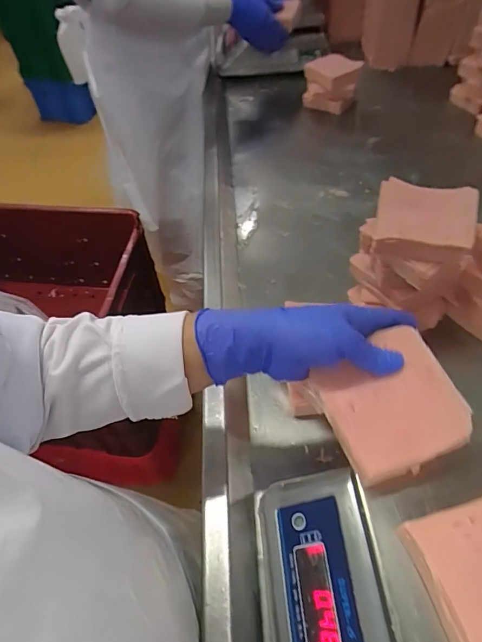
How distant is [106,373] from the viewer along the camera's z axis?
0.998 ft

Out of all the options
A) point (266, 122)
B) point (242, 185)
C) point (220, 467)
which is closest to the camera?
point (220, 467)

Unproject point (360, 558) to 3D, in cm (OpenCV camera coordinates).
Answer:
(9.0, 17.8, 30.3)

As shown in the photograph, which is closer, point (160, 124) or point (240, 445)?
point (240, 445)

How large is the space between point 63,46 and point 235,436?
1135 mm

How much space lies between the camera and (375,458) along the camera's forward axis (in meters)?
0.29

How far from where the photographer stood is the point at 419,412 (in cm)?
28.9

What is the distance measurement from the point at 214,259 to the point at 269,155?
348 mm

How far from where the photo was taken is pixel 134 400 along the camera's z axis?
31.1 centimetres

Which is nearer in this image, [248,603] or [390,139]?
[248,603]

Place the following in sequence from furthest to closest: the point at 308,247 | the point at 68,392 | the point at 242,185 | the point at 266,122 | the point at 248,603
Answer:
the point at 266,122 > the point at 242,185 > the point at 308,247 > the point at 248,603 > the point at 68,392

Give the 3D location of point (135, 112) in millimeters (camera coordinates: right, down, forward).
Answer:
(-278, -549, 1070)

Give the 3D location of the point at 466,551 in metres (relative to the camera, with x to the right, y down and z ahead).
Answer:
(0.137, 0.141, 0.247)

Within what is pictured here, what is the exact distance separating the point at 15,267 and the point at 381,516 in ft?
3.44

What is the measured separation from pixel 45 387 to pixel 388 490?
263mm

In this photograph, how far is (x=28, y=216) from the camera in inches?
35.93

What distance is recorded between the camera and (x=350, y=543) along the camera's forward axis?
12.31 inches

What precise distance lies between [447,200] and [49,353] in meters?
0.40

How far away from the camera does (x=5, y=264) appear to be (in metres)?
1.04

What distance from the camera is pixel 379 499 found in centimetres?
29.4

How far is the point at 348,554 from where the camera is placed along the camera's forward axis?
309 millimetres

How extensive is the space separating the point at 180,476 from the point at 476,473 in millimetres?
884

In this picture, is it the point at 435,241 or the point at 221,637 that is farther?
the point at 435,241
